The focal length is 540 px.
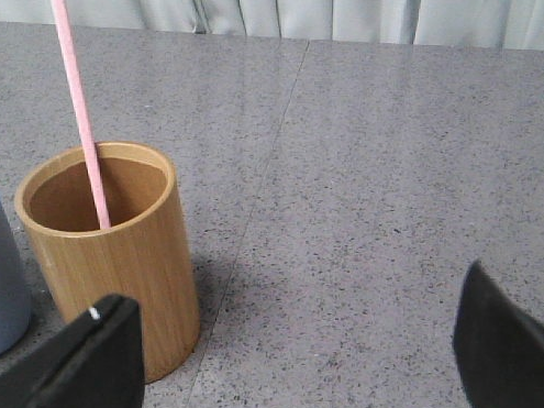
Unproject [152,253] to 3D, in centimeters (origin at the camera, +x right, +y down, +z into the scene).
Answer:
(-6.3, 2.6, 28.7)

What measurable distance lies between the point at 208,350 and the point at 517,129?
1.262ft

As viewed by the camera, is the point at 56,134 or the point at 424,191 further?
the point at 56,134

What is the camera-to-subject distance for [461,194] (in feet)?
1.555

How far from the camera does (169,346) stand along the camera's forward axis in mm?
338

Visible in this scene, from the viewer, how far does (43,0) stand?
30.37 inches

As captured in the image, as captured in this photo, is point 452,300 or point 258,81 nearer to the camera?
point 452,300

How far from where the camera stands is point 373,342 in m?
0.363

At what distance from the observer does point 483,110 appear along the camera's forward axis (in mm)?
576

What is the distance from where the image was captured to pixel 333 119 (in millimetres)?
575

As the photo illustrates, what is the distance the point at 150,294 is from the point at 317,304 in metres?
0.134

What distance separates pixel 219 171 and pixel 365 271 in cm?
17.7

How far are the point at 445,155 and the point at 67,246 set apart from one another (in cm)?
37.2

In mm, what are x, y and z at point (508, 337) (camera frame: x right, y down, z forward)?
(39, 22, 91)

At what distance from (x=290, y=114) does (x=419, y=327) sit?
0.290 metres

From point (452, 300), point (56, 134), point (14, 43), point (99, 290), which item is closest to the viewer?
point (99, 290)

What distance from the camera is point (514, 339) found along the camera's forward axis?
0.089 metres

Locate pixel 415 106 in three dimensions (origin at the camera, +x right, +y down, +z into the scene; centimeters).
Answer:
(15.8, -10.7, 58.8)

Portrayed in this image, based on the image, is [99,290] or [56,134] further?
[56,134]

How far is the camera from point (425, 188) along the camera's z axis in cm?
48.1

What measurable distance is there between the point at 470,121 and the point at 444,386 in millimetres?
316

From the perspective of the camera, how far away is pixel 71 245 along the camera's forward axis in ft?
0.877

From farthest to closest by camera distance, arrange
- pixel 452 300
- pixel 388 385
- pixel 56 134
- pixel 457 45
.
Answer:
pixel 457 45 > pixel 56 134 > pixel 452 300 > pixel 388 385
